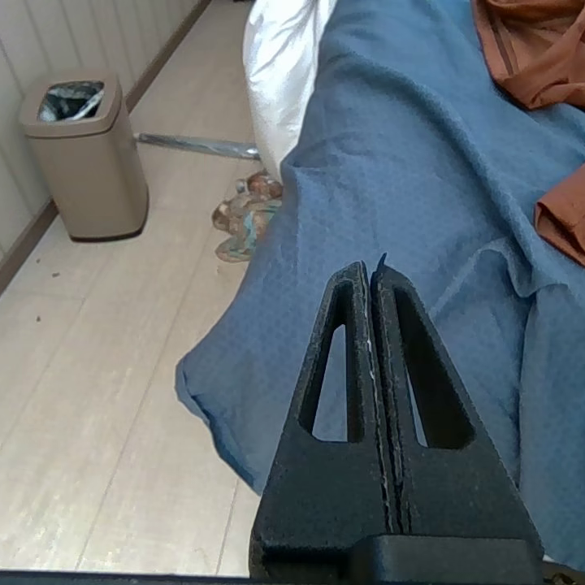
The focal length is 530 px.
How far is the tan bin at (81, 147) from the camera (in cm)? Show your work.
Physical span ~ 34.2 cm
Endpoints: (61, 72), (106, 240)
Span in pixels = sqrt((106 - 61)**2 + (240 - 72)**2) = 174 px
Distance = focal length * physical span / span in pixels = 530 * 34.2 / 174 = 104.2 cm
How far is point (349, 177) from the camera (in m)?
0.406
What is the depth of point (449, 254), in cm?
35.2
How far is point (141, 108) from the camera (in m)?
1.480
